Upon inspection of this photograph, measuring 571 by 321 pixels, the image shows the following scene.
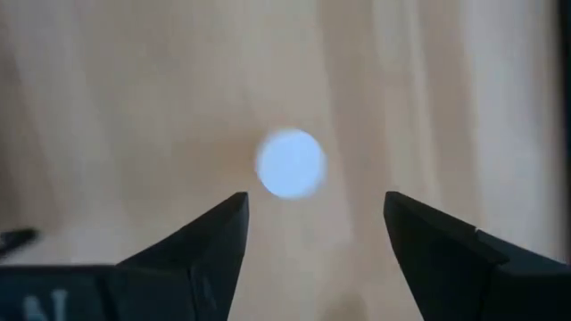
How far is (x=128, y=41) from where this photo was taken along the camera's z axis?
225 millimetres

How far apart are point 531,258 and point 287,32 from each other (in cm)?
23.0

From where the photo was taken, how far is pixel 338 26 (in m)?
0.253

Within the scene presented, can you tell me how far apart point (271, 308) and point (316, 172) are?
154mm

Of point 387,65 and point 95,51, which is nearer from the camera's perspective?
point 95,51

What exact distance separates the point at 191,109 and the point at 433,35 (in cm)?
23.1

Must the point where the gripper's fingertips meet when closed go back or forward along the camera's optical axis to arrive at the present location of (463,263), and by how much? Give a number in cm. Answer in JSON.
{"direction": "back", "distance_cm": 4.3}

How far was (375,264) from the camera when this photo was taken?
0.282 metres

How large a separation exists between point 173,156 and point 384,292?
0.789ft

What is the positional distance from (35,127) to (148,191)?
0.096 metres

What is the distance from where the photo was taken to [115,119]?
229mm

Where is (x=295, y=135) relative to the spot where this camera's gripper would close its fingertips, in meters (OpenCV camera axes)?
(-0.004, -0.034, 0.080)

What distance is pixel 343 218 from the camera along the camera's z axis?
0.891 feet

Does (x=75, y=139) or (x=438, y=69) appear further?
(x=438, y=69)

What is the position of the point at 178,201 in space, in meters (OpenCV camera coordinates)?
(-0.090, 0.035, 0.244)

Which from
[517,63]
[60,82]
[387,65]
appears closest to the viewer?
[60,82]

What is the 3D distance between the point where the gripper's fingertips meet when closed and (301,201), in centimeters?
15.5

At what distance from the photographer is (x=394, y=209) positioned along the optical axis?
0.321 ft

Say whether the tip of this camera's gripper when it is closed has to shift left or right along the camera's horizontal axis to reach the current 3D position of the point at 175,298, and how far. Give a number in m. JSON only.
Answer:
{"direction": "left", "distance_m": 0.032}

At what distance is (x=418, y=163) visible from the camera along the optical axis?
0.916 feet

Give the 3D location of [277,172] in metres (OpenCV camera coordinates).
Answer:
(-0.005, 0.009, 0.189)

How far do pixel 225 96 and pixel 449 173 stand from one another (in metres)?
0.228

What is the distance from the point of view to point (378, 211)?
27.7 cm

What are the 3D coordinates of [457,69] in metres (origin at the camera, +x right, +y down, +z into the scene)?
(0.166, -0.087, 0.276)

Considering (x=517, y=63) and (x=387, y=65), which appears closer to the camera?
(x=387, y=65)

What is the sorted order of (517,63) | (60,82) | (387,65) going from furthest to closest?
(517,63) → (387,65) → (60,82)

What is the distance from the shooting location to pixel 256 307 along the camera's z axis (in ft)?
0.871
